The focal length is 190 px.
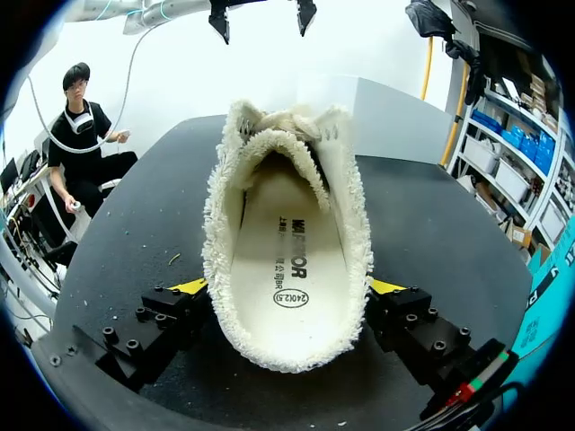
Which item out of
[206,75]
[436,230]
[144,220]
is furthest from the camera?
[206,75]

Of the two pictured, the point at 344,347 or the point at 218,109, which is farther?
the point at 218,109

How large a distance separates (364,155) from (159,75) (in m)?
1.316

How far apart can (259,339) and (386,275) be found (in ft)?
0.365

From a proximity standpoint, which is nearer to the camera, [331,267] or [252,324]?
[252,324]

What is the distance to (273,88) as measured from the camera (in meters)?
1.008

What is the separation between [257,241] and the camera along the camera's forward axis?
112 mm

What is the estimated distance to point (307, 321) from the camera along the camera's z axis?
0.235 feet

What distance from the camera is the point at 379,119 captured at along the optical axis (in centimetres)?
27.4

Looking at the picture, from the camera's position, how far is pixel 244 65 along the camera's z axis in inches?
34.17

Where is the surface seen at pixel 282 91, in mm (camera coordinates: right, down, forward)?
(-41, -779, 1028)

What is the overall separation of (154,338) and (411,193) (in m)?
0.303

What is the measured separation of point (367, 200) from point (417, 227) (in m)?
0.067

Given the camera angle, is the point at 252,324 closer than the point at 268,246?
Yes

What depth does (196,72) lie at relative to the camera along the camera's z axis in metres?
0.820

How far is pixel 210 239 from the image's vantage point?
78mm

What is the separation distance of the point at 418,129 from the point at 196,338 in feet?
1.471

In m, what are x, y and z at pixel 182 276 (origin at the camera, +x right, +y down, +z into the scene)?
(-0.076, 0.045, 0.115)

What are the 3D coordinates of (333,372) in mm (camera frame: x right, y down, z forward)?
(26, 91, 77)

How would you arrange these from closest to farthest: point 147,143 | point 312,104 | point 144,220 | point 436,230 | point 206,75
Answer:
point 144,220 < point 436,230 < point 312,104 < point 206,75 < point 147,143

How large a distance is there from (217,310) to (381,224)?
0.167 metres

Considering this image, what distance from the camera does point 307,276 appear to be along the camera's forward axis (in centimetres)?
9.5

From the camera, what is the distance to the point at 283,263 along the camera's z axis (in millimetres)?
101
